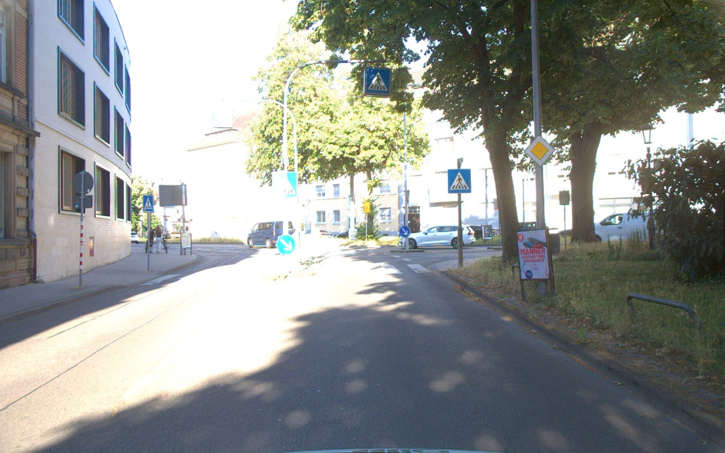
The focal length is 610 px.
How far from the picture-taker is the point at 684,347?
6454mm

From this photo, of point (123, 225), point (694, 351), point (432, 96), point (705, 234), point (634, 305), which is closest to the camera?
point (694, 351)

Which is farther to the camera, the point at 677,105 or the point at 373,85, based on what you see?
the point at 677,105

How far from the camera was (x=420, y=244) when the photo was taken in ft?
124

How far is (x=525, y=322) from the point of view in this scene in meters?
9.56

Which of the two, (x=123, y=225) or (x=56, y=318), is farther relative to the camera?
(x=123, y=225)

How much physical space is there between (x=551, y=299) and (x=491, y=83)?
732 cm

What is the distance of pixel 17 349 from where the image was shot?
27.0 ft

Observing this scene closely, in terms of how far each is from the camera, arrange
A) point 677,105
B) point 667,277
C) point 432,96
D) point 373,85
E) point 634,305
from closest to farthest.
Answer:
point 634,305, point 667,277, point 432,96, point 373,85, point 677,105

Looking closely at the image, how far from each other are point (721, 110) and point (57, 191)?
26.4 metres

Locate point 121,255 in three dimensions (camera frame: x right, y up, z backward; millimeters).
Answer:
(-11968, -1520, -29571)

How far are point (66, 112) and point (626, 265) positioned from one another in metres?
18.1

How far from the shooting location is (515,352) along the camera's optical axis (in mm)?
7444

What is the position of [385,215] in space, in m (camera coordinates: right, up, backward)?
(1.88, 0.75, -66.99)

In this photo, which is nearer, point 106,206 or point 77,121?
point 77,121

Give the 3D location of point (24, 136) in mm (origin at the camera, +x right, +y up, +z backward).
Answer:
(-9418, 2251, -16703)

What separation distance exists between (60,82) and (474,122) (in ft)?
45.5

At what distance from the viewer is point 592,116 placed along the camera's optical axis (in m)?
19.5

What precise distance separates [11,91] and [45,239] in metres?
4.41

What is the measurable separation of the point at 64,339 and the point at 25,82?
1104 cm

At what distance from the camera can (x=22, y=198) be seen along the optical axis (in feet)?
54.8

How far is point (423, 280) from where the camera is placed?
16608 millimetres

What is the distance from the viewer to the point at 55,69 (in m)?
20.0
